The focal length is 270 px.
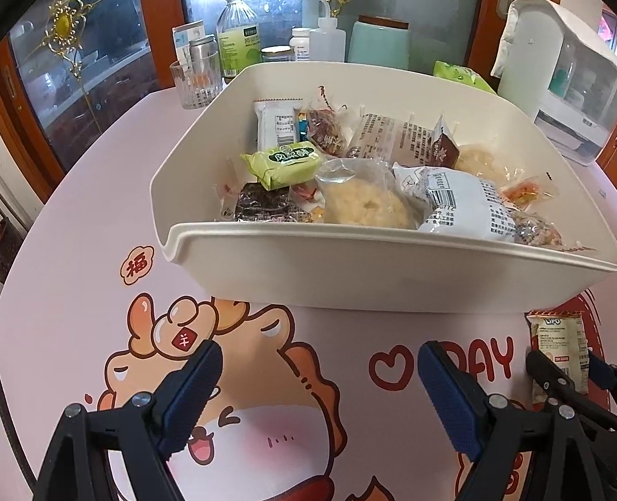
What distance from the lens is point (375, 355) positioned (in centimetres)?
15.8

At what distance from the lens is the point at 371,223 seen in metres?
0.167

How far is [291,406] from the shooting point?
5.54 inches

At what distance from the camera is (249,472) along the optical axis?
0.380 feet

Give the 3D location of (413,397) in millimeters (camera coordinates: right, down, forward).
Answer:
(65, 90, 140)

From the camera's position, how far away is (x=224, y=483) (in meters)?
0.110

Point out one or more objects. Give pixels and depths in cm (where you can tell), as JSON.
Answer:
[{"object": "white countertop appliance", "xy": [570, 82]}, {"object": "bin", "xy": [362, 236], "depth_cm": 10.4}, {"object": "green packet", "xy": [460, 75], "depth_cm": 33.1}, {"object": "drinking glass", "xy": [197, 82]}]

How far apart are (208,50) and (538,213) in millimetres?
544

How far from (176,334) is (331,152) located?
0.193 meters

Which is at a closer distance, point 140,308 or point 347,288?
point 347,288

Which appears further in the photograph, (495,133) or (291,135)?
(495,133)

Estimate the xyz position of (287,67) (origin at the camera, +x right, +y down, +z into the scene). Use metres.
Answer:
(-0.024, -0.201, 0.248)

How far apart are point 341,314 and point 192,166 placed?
0.140 m

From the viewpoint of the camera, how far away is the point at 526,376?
0.138 meters

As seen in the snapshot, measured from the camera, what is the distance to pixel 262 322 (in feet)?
0.567

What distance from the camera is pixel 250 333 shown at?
0.553ft

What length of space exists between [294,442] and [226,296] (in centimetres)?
10.1

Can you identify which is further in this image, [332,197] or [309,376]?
[332,197]
